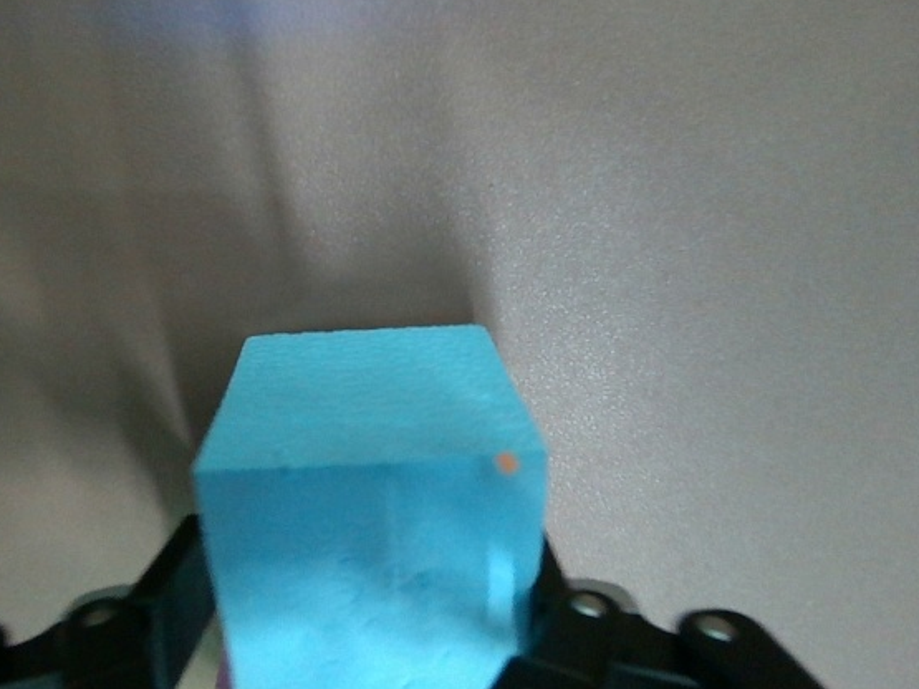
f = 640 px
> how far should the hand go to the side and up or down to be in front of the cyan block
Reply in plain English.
About 0.2 in to the right and 1.5 in up.
